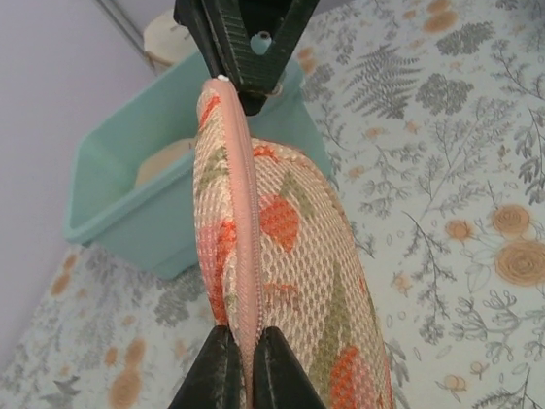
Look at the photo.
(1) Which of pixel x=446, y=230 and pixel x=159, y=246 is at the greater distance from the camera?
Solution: Pixel x=159, y=246.
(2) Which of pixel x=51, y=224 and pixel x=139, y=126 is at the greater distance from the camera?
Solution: Pixel x=51, y=224.
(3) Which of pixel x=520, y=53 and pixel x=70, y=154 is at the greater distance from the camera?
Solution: Pixel x=70, y=154.
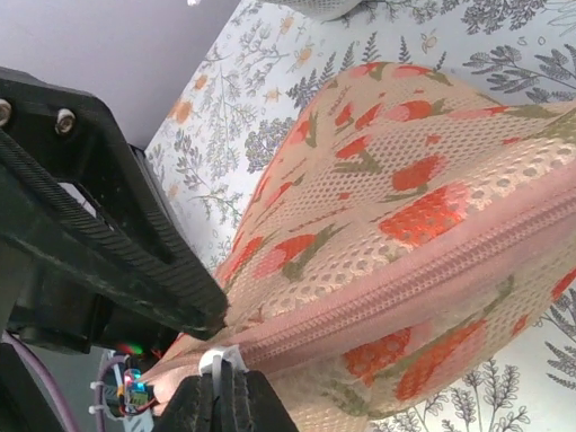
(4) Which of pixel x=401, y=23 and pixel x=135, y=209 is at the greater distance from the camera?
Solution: Pixel x=401, y=23.
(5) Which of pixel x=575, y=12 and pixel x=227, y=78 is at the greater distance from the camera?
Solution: Pixel x=227, y=78.
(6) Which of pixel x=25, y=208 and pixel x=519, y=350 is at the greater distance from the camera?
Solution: Pixel x=519, y=350.
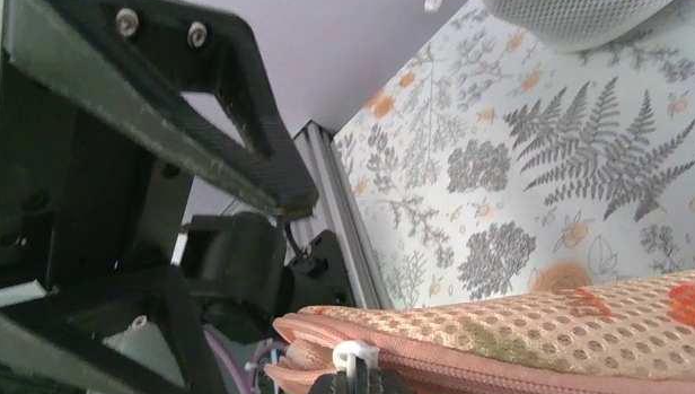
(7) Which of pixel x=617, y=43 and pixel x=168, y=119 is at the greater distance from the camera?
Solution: Pixel x=617, y=43.
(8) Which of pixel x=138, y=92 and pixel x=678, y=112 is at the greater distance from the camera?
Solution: Pixel x=678, y=112.
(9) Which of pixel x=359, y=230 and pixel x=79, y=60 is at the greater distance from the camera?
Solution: Pixel x=359, y=230.
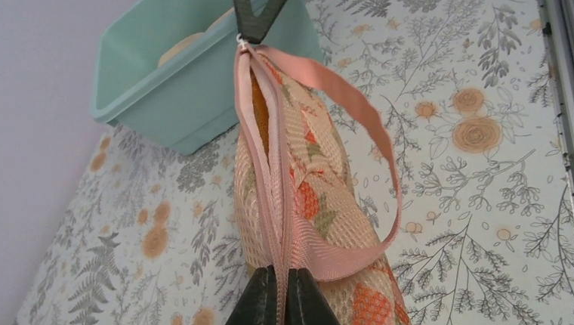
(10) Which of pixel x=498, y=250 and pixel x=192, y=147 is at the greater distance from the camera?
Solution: Pixel x=192, y=147.
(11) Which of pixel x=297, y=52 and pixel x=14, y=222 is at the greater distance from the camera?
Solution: Pixel x=14, y=222.
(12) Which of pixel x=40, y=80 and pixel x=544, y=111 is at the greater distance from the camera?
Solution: Pixel x=40, y=80.
